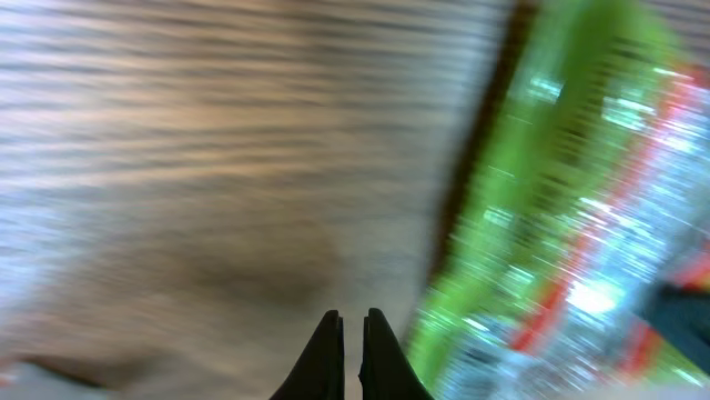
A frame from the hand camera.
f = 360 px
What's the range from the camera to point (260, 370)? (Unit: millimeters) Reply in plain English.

From where the picture was taken, point (260, 370) is about 109 millimeters away.

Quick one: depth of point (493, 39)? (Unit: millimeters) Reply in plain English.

The estimated depth of point (493, 39) from the camera is 78 millimeters.

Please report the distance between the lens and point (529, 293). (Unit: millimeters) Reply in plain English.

The image puts point (529, 293) at a depth of 100 millimeters.

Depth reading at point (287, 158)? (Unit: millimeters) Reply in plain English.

The distance between the lens and point (287, 158) is 77 millimeters.

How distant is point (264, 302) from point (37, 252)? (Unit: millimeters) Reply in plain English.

From point (37, 252) to point (264, 302) it is 49 millimeters.

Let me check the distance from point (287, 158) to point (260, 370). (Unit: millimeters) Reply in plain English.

The actual distance between point (287, 158) and point (260, 370) is close to 70 millimeters.

